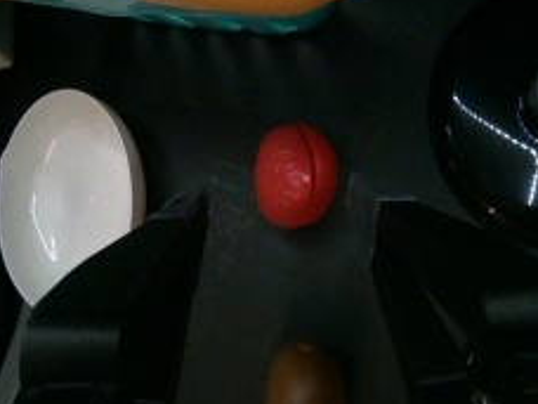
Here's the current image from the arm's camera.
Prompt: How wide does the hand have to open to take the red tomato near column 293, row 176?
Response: 4.4cm

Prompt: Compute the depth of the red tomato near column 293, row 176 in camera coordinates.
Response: 19.2cm

